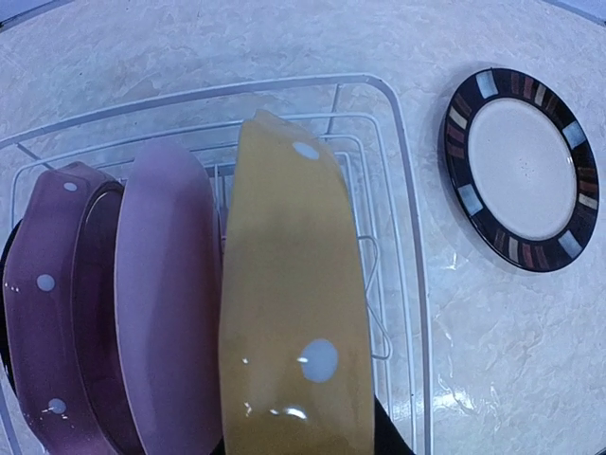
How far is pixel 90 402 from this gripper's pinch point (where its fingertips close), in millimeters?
82

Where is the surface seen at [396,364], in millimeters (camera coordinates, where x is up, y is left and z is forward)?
(-122, -83, 277)

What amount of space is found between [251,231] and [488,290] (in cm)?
29.9

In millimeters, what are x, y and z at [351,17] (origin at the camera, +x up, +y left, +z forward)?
(236, -53, 323)

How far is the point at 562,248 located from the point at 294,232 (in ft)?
1.123

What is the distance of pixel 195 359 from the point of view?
3.71 inches

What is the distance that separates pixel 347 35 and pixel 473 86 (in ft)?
0.472

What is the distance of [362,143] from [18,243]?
0.275 m

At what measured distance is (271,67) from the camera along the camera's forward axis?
309 millimetres

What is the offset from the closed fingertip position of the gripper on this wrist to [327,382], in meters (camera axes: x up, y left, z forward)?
(0.021, -0.003, -0.035)

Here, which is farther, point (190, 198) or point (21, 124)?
point (21, 124)

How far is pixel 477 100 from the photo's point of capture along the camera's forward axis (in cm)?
29.7

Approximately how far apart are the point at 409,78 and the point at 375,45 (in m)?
0.053

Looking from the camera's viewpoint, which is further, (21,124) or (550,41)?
(550,41)

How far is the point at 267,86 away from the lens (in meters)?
0.186

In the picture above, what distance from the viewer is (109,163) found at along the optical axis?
0.938ft

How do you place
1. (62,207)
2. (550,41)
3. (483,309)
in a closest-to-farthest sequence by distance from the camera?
(62,207)
(483,309)
(550,41)

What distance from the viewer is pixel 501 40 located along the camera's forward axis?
13.14 inches

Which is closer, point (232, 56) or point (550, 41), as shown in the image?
point (232, 56)

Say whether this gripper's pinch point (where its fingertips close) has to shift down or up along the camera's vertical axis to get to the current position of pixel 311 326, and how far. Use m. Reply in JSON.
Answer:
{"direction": "up", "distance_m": 0.032}

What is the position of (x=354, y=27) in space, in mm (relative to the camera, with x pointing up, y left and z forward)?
(220, -55, 321)

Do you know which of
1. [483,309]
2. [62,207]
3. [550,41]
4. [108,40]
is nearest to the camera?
[62,207]

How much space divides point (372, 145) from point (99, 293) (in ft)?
0.845

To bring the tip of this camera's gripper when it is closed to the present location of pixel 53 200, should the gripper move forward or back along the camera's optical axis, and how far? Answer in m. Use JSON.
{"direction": "forward", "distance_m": 0.018}

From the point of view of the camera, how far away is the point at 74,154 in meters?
0.291

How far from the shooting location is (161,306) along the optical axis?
89mm

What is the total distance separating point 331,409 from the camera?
2.28 inches
